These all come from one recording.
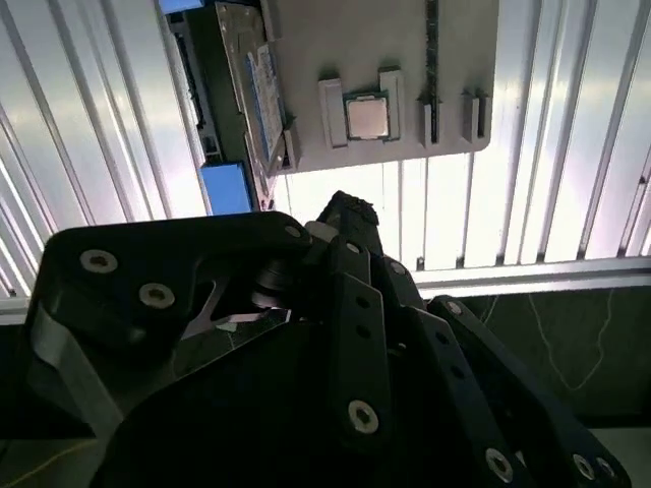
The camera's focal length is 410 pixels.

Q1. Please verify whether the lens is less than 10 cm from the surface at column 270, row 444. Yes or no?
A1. Yes

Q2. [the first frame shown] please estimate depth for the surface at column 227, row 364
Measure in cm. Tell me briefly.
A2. Estimated at 7.1 cm.

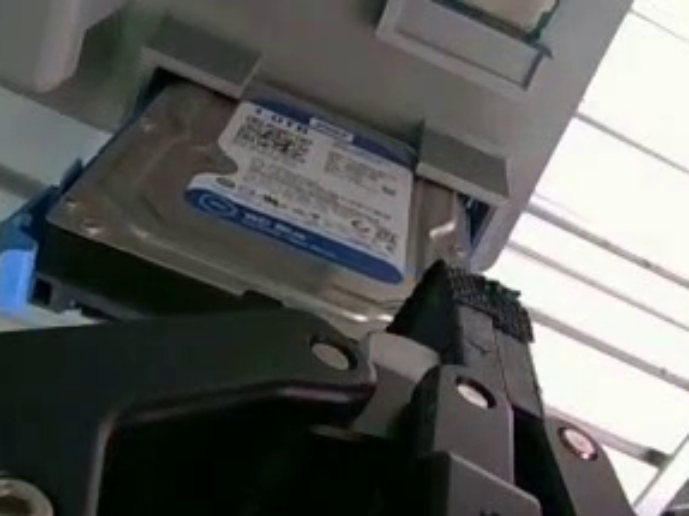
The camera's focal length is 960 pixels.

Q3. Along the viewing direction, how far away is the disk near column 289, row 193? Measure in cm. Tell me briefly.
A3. Close to 26.8 cm.

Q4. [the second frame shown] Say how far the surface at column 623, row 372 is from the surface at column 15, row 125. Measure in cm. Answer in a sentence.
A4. I'd say 25.8 cm.

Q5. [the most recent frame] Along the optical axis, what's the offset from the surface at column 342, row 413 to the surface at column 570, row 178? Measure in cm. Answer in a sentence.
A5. The surface at column 570, row 178 is farther by 25.0 cm.

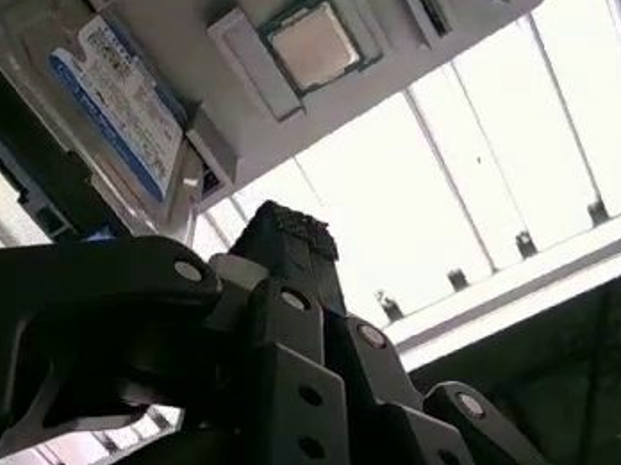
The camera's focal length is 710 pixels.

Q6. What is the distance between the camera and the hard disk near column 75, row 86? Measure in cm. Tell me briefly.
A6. Around 22.4 cm.

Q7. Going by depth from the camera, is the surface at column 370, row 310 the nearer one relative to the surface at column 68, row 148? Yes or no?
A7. No

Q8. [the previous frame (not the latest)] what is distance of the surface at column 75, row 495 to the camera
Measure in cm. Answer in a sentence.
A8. It's 7.5 cm away.

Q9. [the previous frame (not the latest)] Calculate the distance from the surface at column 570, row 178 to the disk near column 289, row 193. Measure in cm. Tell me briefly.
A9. Approximately 13.4 cm.

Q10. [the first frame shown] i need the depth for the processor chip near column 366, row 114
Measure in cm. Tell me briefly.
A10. Roughly 32.0 cm.

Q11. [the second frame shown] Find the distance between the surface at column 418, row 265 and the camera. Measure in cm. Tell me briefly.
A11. 25.9 cm from the camera.

